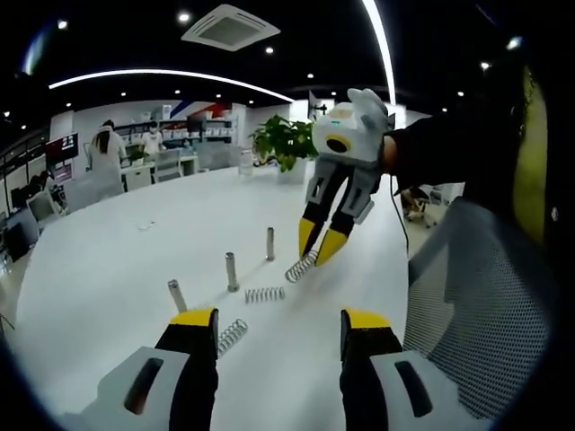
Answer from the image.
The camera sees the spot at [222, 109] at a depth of 505 centimetres.
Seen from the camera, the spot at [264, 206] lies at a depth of 58 centimetres.
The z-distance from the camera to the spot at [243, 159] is 103 centimetres.
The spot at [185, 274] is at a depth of 27 centimetres.
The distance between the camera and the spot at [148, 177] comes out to 228 centimetres.
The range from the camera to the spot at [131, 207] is 55 centimetres.
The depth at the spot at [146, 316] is 18 centimetres.
